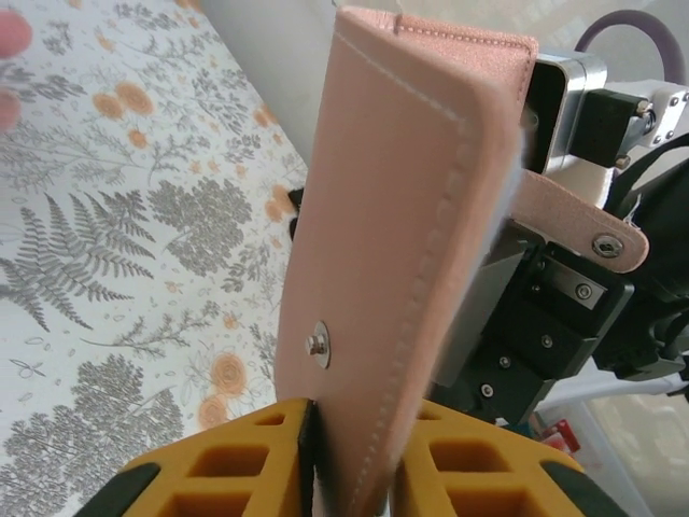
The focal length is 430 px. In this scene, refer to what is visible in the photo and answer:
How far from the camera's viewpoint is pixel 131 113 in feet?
1.42

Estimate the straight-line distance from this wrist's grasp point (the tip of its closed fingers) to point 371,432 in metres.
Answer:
0.03

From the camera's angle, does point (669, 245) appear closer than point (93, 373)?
Yes

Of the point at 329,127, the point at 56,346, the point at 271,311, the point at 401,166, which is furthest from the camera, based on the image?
the point at 271,311

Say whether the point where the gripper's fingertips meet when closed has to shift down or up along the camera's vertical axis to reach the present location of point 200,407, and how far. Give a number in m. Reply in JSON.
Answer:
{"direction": "down", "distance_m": 0.087}

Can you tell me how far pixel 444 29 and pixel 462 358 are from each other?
0.370ft

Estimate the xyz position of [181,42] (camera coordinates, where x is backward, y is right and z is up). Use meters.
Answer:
(-0.561, -0.212, 0.289)

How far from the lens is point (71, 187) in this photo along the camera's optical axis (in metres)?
0.34

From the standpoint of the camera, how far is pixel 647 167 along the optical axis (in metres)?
0.19

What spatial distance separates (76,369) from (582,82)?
1.072 ft

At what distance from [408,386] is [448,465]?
0.070 ft

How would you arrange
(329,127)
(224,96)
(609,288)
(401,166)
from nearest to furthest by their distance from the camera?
(401,166)
(329,127)
(609,288)
(224,96)

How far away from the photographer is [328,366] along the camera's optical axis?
85 millimetres

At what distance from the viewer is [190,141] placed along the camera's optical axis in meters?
0.49

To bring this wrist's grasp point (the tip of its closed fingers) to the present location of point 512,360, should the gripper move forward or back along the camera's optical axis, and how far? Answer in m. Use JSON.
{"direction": "forward", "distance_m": 0.069}

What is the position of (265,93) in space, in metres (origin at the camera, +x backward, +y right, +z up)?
(-0.759, -0.134, 0.298)

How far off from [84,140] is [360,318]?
0.39 m

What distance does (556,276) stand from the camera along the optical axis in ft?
0.52

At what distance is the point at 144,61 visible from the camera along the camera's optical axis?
0.48m

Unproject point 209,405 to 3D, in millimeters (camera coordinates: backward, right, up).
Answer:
(-354, -110, -123)

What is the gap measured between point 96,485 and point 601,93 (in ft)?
1.10

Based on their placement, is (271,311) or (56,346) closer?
(56,346)

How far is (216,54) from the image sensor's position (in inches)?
24.53

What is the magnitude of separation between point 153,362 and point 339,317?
29.9cm

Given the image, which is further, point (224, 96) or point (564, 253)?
point (224, 96)

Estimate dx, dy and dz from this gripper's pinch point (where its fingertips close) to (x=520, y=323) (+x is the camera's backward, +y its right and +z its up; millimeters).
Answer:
(-69, 68, 10)

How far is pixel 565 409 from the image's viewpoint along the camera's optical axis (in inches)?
32.93
